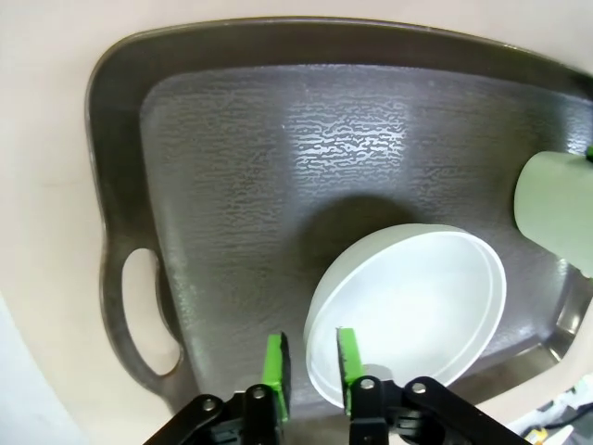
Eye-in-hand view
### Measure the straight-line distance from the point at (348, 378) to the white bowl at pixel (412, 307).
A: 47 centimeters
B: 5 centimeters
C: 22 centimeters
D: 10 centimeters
D

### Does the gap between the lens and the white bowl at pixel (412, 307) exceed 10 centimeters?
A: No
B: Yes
B

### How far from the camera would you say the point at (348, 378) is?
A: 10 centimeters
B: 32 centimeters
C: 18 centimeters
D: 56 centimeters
A

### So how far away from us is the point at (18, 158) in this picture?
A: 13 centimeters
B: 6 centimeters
A

